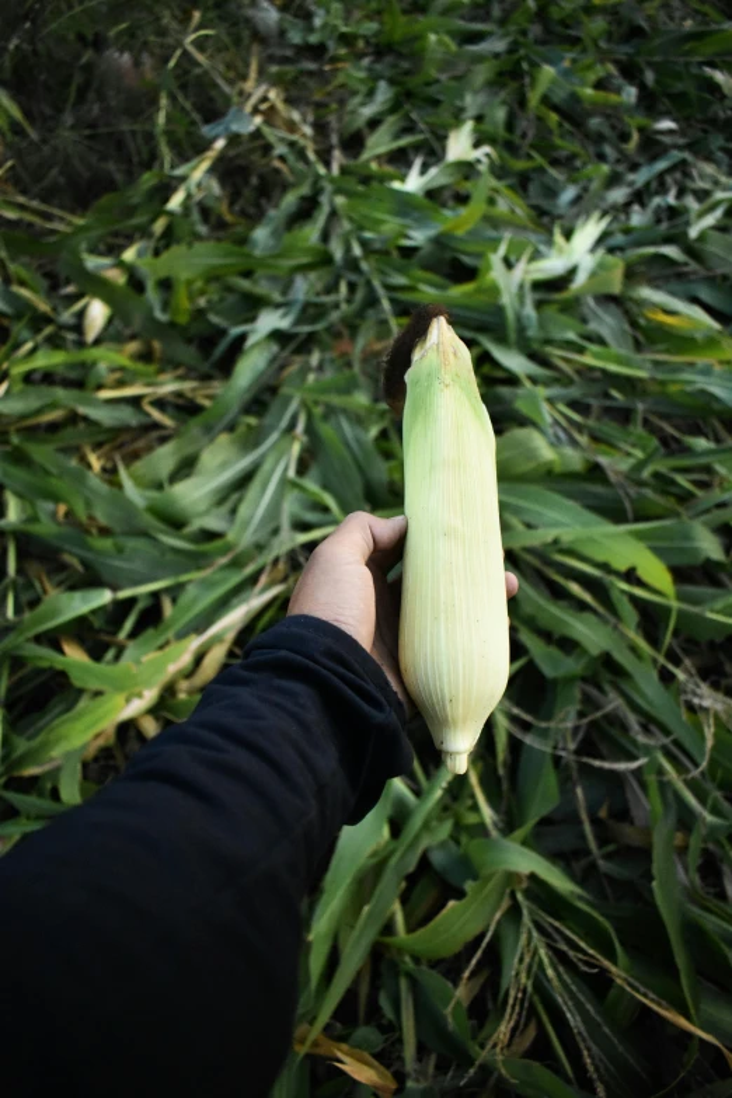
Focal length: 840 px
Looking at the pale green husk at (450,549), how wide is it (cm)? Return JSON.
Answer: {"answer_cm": 5.1}
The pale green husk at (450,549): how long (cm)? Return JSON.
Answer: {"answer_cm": 24.0}
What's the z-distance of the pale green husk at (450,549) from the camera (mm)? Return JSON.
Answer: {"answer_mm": 439}
